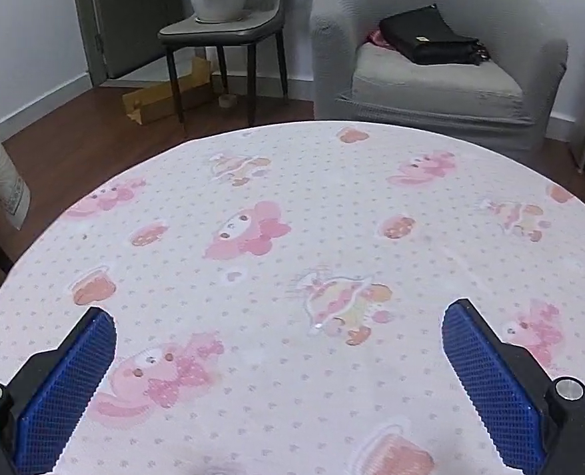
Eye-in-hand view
depth of the pink cartoon cloth located at <312, 246>: 28 centimeters
more distant of point <102, 190> / point <182, 120>: point <182, 120>
point <62, 140> z-depth: 163 centimeters
z offset point <494, 148> from point <355, 367>: 81 centimeters
point <28, 176> range from camera: 139 centimeters
camera depth of point <392, 98>: 100 centimeters
